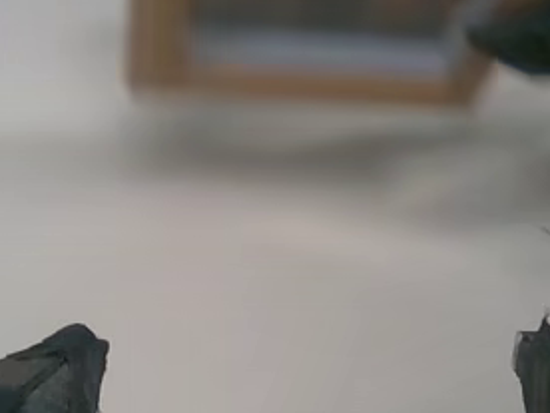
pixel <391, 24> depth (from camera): 26.3 centimeters
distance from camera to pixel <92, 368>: 9.8 centimeters
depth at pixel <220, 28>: 24.8 centimeters
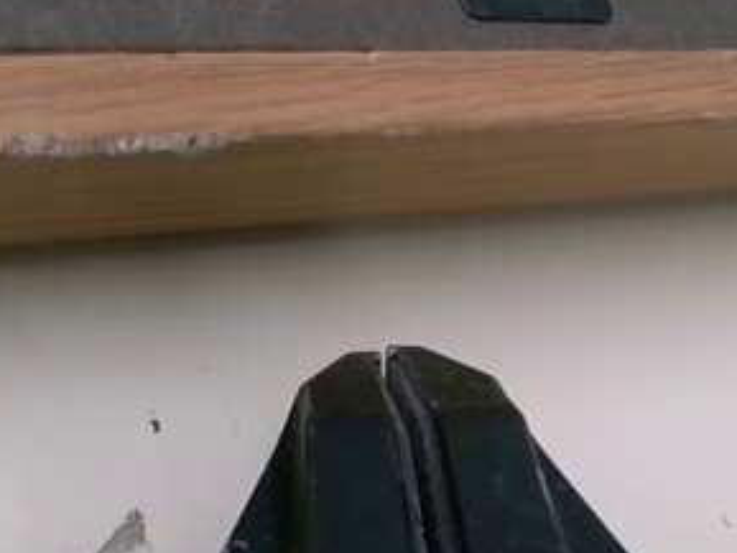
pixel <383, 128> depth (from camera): 11.7 centimeters
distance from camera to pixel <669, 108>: 13.3 centimeters
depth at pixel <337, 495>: 6.8 centimeters
